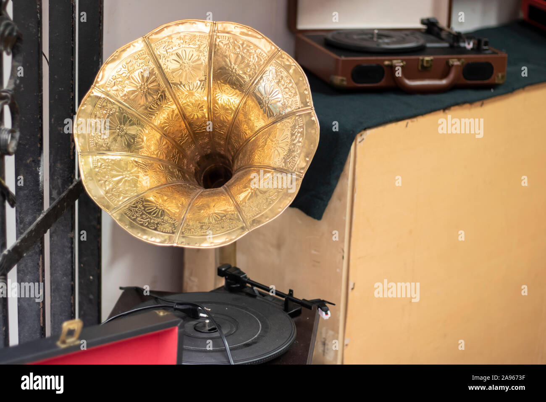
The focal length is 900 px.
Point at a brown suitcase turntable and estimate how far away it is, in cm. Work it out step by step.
Location: (402, 59)
Endpoints: (295, 54), (505, 64)
Span in pixels = sqrt((505 - 295)^2 + (64 - 54)^2) = 210 px
Physical span ≈ 40.7 cm
Distance from the camera = focal length * physical span / span in pixels = 900 * 40.7 / 210 = 174.4 cm
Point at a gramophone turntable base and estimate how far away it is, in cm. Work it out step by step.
Location: (289, 358)
Endpoints: (120, 297), (313, 341)
Span in pixels = sqrt((313 - 120)^2 + (341 - 297)^2) = 198 px
Physical span ≈ 31.4 cm
Distance from the camera = focal length * physical span / span in pixels = 900 * 31.4 / 198 = 142.7 cm
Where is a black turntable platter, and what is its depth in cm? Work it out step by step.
Location: (237, 327)
Endpoints: (137, 306), (295, 334)
Span in pixels = sqrt((295 - 137)^2 + (334 - 306)^2) = 160 px
Physical span ≈ 24.1 cm
Distance from the camera = focal length * physical span / span in pixels = 900 * 24.1 / 160 = 135.6 cm
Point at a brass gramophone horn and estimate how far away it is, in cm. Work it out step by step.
Location: (195, 133)
Endpoints: (82, 178), (308, 90)
Span in pixels = sqrt((308 - 82)^2 + (178 - 90)^2) = 243 px
Physical span ≈ 37.8 cm
Distance from the camera = focal length * physical span / span in pixels = 900 * 37.8 / 243 = 140.0 cm
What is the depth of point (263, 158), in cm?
139.4
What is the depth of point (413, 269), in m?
1.725
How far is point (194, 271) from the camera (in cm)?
184.8
